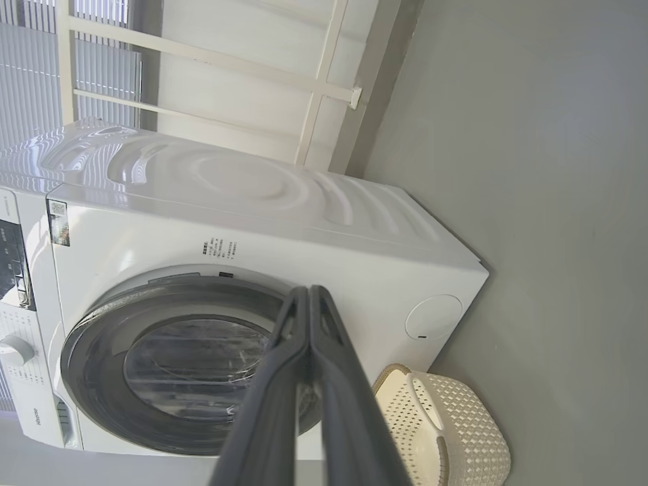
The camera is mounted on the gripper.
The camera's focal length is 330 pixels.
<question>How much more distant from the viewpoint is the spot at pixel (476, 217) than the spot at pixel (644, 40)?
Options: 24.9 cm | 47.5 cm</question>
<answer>24.9 cm</answer>
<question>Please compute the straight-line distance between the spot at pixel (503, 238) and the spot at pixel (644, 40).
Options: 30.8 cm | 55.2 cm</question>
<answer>30.8 cm</answer>
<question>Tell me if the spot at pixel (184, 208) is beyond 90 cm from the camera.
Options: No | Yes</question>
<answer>No</answer>
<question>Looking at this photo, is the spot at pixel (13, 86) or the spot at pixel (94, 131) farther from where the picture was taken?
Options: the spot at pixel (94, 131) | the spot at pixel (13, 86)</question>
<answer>the spot at pixel (13, 86)</answer>
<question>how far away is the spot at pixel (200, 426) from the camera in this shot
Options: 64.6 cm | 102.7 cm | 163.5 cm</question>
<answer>64.6 cm</answer>
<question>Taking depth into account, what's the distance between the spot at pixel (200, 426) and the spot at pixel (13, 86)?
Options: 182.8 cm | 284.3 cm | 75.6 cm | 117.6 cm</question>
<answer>117.6 cm</answer>
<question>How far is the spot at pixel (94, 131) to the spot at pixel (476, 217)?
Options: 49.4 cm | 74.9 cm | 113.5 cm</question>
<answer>74.9 cm</answer>
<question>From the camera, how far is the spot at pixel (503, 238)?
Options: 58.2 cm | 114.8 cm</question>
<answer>58.2 cm</answer>
